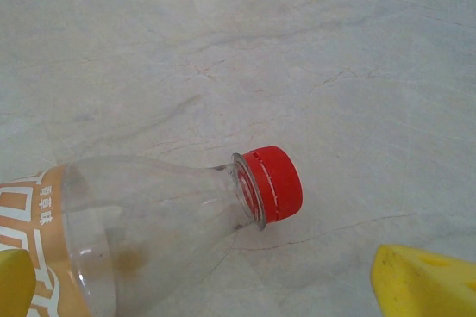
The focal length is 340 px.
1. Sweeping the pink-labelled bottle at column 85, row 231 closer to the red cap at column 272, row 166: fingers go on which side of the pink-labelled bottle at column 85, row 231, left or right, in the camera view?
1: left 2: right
1
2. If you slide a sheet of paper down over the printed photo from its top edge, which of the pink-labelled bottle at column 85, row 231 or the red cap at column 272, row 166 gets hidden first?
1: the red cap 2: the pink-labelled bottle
1
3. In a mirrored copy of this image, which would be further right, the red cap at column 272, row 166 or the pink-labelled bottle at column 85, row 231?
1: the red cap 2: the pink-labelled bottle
2
